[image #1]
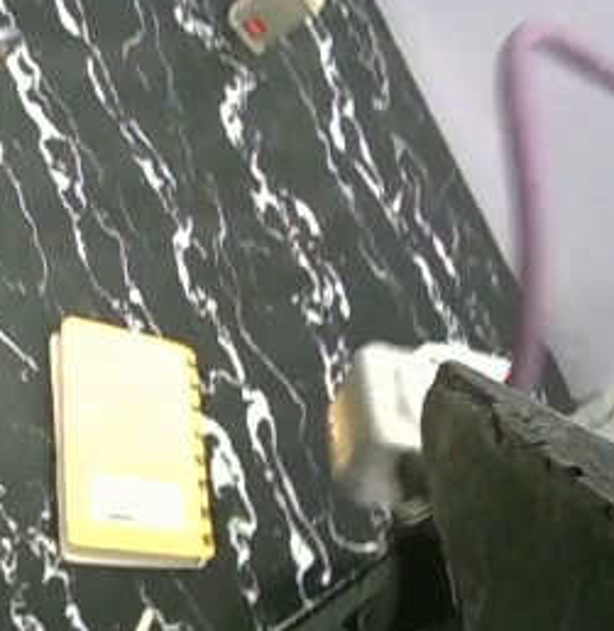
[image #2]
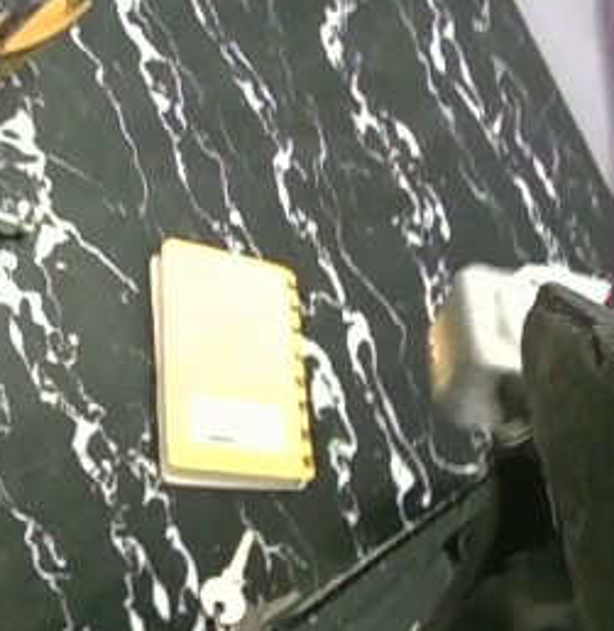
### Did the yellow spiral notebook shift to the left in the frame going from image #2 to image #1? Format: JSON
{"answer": "yes"}

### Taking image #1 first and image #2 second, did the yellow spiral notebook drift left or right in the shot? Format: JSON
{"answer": "right"}

